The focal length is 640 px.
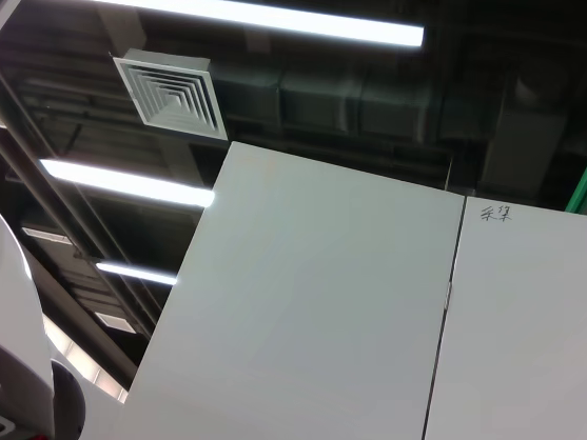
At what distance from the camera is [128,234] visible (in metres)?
4.905

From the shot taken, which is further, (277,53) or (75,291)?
(75,291)

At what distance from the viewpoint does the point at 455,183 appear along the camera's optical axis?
3027 millimetres

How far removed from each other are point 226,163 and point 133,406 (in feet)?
1.268

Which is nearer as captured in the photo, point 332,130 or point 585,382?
point 585,382

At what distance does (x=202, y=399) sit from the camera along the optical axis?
83.5 centimetres

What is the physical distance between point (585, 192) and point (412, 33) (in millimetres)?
941

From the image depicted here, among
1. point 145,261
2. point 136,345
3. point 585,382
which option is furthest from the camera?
point 136,345

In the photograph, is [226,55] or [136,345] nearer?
[226,55]

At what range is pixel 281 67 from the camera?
2.795 meters

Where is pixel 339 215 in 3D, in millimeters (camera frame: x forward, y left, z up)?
(956, -70, 7)

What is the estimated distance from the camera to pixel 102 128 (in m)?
3.892

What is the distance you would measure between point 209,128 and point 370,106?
0.802m

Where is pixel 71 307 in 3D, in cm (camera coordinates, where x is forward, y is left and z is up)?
(596.3, 205.2, -81.3)

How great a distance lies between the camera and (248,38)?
9.259 feet

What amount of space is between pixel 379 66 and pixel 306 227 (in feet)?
6.449

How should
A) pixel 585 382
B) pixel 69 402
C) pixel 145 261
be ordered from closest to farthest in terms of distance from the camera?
1. pixel 69 402
2. pixel 585 382
3. pixel 145 261

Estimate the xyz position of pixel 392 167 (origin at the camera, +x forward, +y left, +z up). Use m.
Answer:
(3.172, -0.494, 0.260)

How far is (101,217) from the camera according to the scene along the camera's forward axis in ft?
15.685

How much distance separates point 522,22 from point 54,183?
10.191 feet

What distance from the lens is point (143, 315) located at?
5.768 meters

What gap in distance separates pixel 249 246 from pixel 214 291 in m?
0.083

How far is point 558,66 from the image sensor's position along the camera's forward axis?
2.464 m
